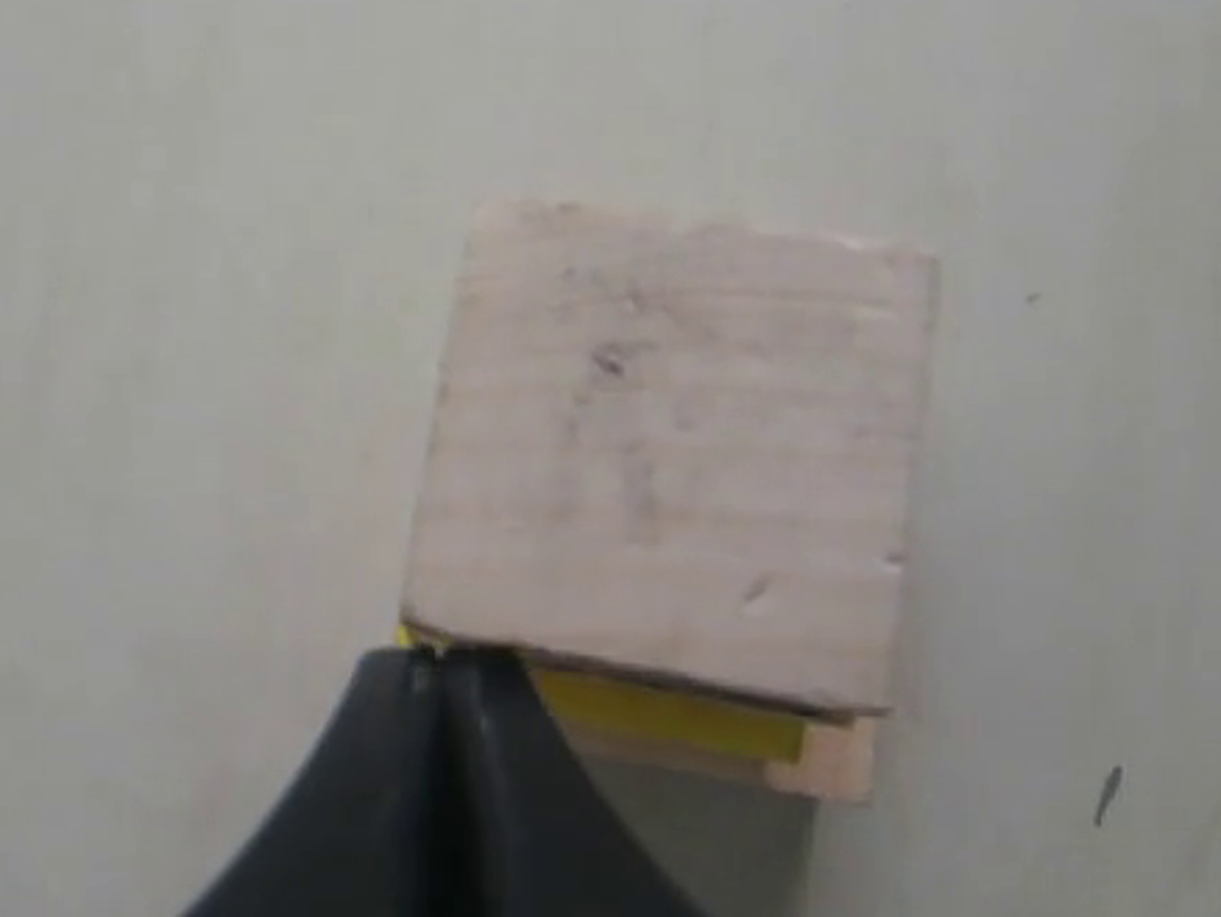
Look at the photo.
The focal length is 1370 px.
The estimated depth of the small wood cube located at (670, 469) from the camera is 0.115 m.
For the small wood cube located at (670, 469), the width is 0.039 m.
